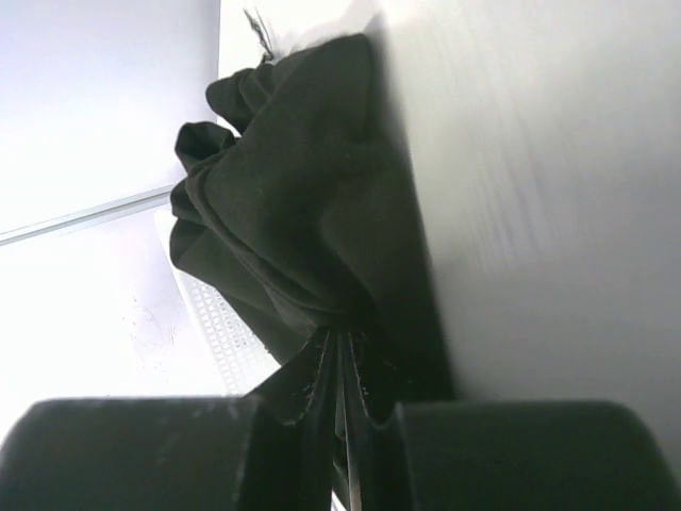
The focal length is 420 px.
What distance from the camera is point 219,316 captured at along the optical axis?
625 mm

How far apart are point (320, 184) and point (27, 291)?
85.5 cm

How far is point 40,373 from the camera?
2.542 feet

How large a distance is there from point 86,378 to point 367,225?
34.62 inches

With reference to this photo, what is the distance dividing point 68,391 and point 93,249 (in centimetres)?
27.7

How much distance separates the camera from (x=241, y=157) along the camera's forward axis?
12.5 cm

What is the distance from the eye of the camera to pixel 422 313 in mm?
123

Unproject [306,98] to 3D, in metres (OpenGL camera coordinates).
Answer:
(-0.008, 0.046, -0.109)

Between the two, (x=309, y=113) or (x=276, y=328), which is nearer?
(x=309, y=113)

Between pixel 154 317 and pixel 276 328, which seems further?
pixel 154 317

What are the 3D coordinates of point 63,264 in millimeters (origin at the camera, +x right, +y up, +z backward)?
(-519, 17, -772)

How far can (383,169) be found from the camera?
0.112 meters

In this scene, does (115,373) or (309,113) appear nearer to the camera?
(309,113)

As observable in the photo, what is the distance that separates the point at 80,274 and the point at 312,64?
2.745 ft

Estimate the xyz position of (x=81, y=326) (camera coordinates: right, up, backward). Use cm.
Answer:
(-49.6, -10.2, -79.4)

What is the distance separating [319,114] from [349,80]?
1.2 cm

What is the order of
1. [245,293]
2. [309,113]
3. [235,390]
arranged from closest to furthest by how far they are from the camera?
[309,113]
[245,293]
[235,390]

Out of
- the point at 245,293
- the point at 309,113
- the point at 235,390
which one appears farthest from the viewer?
the point at 235,390

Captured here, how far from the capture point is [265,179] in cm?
12.1

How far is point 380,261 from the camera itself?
11.6 cm

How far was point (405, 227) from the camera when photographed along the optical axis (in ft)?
0.375

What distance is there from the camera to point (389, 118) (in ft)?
0.370
